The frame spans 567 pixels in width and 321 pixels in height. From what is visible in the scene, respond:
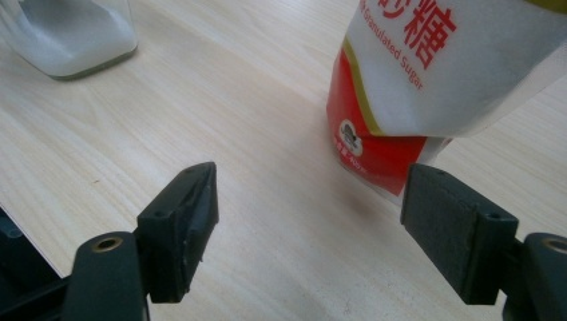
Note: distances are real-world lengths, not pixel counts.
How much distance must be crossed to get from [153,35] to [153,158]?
14.4 centimetres

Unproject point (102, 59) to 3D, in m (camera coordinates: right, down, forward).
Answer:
(-0.138, -0.077, 0.220)

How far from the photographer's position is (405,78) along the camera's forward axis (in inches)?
5.01

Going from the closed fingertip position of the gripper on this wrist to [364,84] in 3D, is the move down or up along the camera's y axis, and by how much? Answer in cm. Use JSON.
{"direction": "up", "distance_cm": 4.6}

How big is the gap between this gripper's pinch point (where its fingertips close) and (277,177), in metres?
0.08

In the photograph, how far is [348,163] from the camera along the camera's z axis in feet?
0.59

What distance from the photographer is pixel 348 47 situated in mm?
164

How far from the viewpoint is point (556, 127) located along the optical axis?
280 mm

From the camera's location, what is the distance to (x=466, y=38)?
0.10 m

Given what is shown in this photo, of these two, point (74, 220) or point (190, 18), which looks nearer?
point (74, 220)

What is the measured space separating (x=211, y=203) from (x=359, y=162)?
10.3 cm

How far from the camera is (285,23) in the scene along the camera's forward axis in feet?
1.05

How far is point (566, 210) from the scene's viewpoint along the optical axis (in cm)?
21.3

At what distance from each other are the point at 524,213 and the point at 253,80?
22.6 centimetres

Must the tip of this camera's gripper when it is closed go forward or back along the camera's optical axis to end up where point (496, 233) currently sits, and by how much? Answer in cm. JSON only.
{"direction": "back", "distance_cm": 4.4}

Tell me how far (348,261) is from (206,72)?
0.18 metres

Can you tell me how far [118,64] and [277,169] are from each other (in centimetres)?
15.5

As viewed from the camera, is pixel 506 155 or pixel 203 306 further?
pixel 506 155

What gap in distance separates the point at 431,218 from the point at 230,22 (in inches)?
11.27

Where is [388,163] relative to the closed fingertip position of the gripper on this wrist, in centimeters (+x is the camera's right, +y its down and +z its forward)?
(4.6, -0.5, 3.9)

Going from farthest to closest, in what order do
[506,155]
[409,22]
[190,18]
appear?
[190,18], [506,155], [409,22]

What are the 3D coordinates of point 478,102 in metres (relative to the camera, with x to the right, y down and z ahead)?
(0.070, -0.021, 0.104)

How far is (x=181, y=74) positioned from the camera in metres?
0.23

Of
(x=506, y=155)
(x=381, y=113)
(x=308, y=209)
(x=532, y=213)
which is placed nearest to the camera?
(x=381, y=113)

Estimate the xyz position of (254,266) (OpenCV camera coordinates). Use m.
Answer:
(-0.015, 0.055, 0.150)

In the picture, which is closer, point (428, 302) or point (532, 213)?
point (428, 302)

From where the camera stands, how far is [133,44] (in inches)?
9.17
